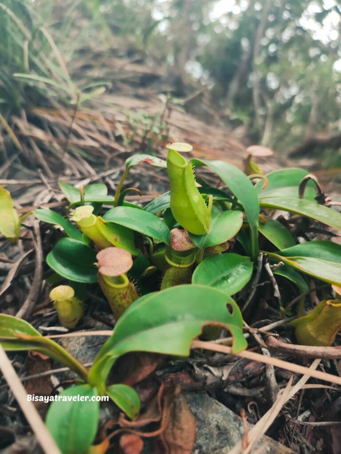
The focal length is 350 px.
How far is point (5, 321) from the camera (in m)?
0.184
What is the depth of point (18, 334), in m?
0.175
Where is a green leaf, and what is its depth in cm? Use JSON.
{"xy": [168, 325], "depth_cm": 16.3}
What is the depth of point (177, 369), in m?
0.190
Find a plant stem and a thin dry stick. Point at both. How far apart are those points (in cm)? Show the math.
Plant stem: pixel (120, 186), depth: about 23.3 cm
Thin dry stick: pixel (37, 277), depth: about 23.1 cm
Gap across the image: about 8.1 cm
Depth gap = 23.3 - 23.1 = 0.2 cm
Distance = sqrt(gap across the image^2 + depth gap^2) = sqrt(8.1^2 + 0.2^2) = 8.1 cm
